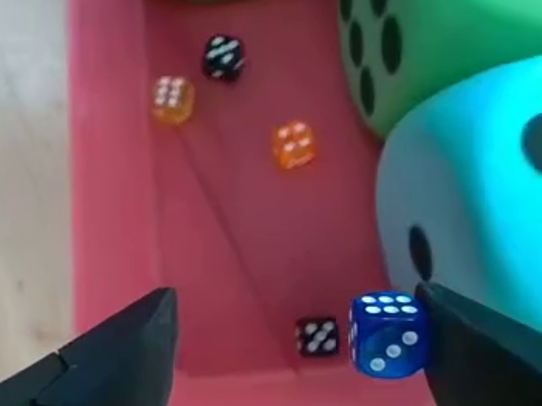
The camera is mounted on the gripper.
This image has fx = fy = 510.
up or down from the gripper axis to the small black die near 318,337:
Down.
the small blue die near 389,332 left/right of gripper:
Right.
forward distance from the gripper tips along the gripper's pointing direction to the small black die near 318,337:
2.4 in.
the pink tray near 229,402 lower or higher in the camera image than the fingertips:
Lower.
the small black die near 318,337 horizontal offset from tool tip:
0.4 in to the right.
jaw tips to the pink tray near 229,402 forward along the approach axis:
2.1 in.
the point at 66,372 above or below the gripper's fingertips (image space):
Below.
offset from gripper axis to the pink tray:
0.8 in to the left, 2.6 in down.
